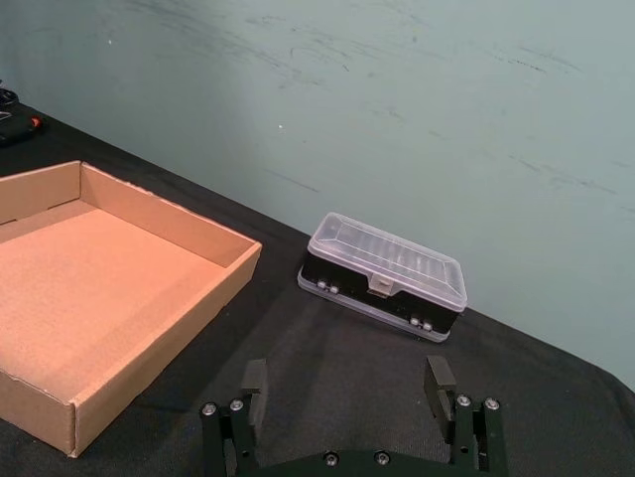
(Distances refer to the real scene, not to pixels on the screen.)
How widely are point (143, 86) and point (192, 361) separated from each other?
2.314 feet

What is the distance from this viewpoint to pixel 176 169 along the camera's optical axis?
834 mm

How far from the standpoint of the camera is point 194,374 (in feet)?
0.848

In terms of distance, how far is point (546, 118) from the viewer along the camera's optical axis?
0.571 meters

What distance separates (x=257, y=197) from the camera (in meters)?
0.790

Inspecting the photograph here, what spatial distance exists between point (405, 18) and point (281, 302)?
0.488m

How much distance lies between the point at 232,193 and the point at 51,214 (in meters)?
0.468

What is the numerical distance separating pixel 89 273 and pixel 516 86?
1.960 ft

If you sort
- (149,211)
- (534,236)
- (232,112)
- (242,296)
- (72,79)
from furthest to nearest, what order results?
1. (72,79)
2. (232,112)
3. (534,236)
4. (149,211)
5. (242,296)

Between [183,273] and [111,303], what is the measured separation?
6.7 centimetres

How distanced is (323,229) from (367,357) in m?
0.131

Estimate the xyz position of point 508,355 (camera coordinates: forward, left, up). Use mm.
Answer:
(392, -193, -117)

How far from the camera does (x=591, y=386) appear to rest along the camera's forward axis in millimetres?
394

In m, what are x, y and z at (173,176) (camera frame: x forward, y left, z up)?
(0.494, 0.182, 0.080)

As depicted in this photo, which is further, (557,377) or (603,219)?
(603,219)

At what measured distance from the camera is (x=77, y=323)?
26.1 cm

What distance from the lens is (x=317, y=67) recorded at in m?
0.659

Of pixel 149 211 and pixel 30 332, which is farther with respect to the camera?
pixel 149 211

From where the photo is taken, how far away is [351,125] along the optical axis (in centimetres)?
67.4

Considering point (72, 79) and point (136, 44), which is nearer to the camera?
point (136, 44)

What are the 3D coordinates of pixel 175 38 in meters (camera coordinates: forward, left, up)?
(0.728, 0.266, 0.377)

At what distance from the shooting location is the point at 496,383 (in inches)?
13.82

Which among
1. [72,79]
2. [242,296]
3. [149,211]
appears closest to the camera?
[242,296]
